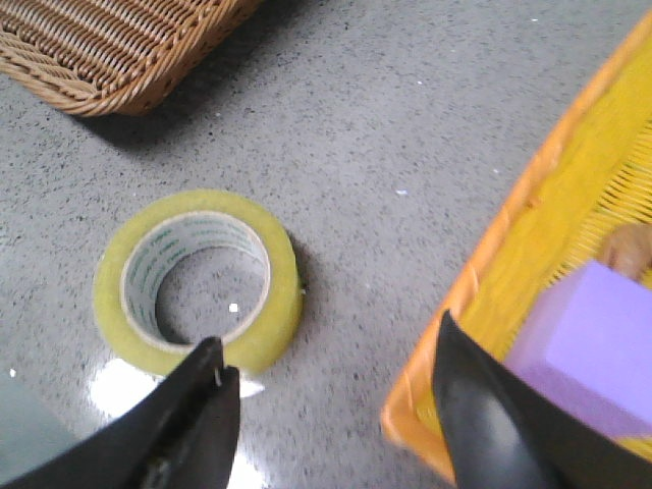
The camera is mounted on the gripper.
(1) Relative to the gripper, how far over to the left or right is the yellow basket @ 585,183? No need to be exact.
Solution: My estimate is 16 cm right.
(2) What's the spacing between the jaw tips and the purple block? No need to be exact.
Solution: Distance is 16 cm.
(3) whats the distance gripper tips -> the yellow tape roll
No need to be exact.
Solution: I estimate 20 cm.
